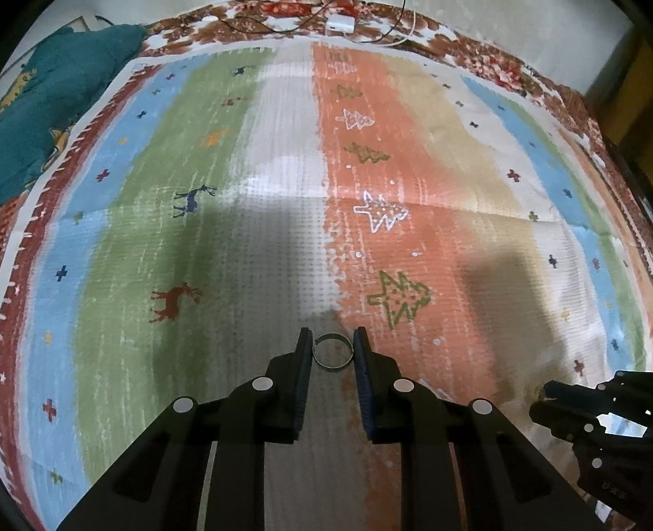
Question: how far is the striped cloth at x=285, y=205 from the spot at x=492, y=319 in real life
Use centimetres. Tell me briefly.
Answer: It's about 17.4 cm.

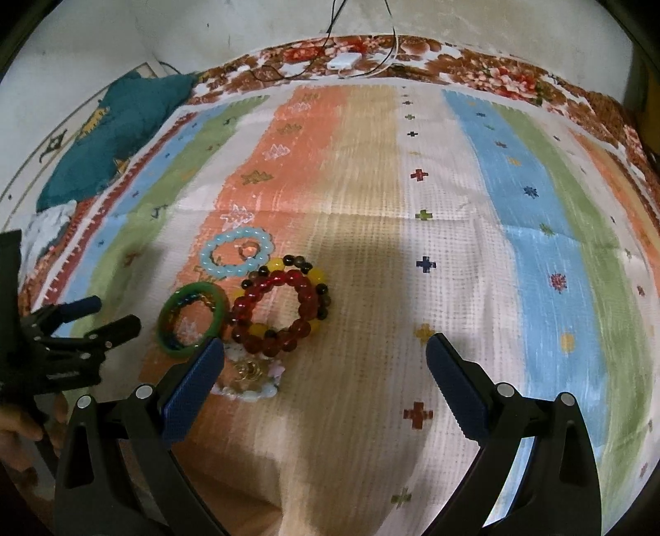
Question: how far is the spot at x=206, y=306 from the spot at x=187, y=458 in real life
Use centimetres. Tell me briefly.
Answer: It's about 13.4 cm.

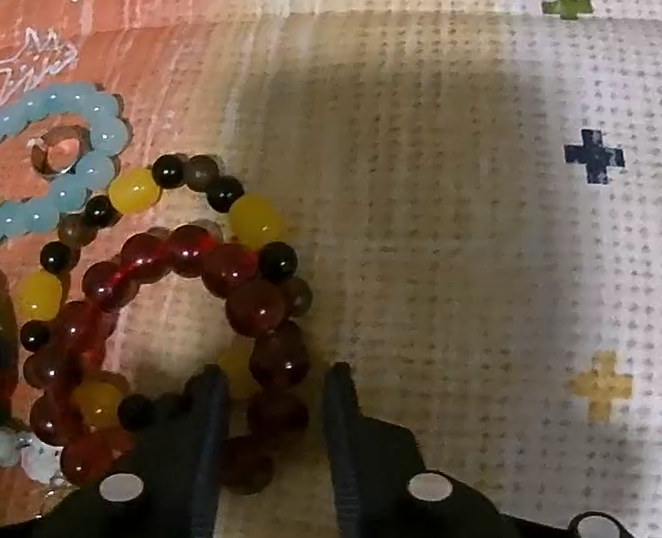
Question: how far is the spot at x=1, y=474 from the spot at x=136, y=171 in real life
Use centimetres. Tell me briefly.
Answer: It's about 9.5 cm.

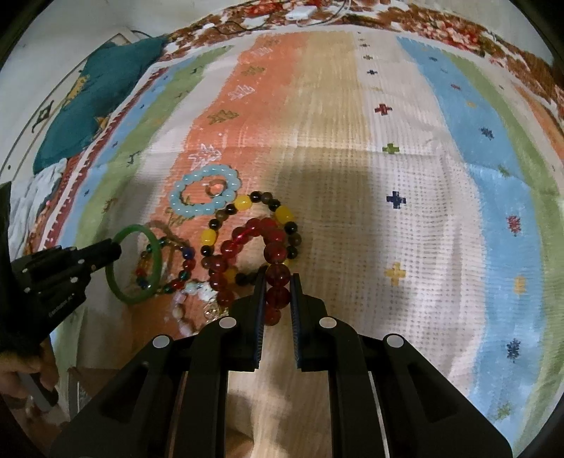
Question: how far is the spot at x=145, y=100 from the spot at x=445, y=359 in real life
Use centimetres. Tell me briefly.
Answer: It's about 63.8 cm.

